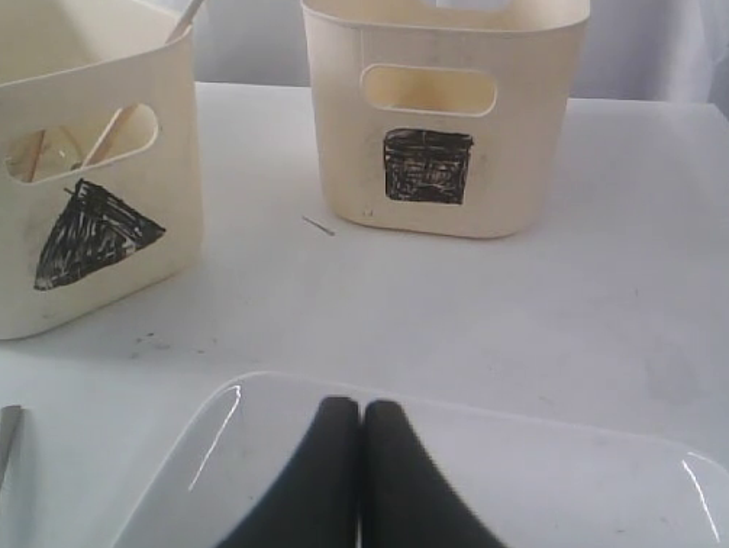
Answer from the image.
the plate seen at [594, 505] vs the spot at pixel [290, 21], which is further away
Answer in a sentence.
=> Of the plate seen at [594, 505] and the spot at pixel [290, 21], the one sitting further away is the spot at pixel [290, 21].
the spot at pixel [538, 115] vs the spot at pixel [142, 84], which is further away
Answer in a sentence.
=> Of the spot at pixel [538, 115] and the spot at pixel [142, 84], the one sitting further away is the spot at pixel [538, 115].
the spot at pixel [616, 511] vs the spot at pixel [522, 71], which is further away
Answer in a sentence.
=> Of the spot at pixel [616, 511] and the spot at pixel [522, 71], the one sitting further away is the spot at pixel [522, 71].
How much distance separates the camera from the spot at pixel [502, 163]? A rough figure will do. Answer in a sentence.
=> The spot at pixel [502, 163] is at a depth of 46 centimetres.
